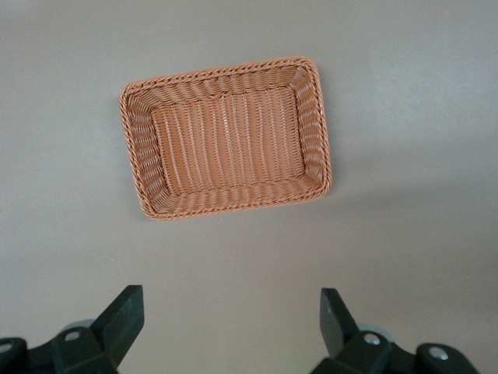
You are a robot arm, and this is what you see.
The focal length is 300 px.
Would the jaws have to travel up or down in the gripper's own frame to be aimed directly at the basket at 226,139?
up
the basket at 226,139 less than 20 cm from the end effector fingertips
no
